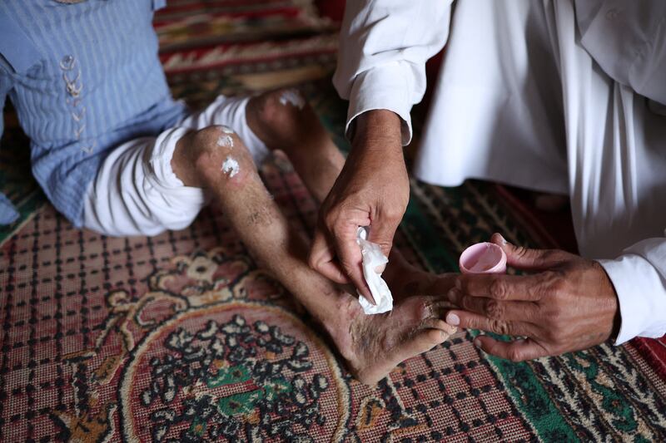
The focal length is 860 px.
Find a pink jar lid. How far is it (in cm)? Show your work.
Position in the image: (483, 259)
Edges: (459, 260), (505, 258)
Size in the image = √((505 - 459)² + (260 - 258)²) = 46 px
Physical size ≈ 4.5 cm
Distance = focal length · physical size / size in the image = 860 · 4.5 / 46 = 84.1 cm
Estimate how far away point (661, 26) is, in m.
0.87
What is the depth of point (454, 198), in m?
1.16
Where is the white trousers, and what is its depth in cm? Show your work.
Position in the image: (153, 179)
Edges: (85, 227), (248, 99)
Size in the image = √((248 - 85)² + (227 - 99)²) = 207 px
Physical size ≈ 24.3 cm
Distance = focal length · physical size / size in the image = 860 · 24.3 / 207 = 101.0 cm
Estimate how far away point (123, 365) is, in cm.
91.2
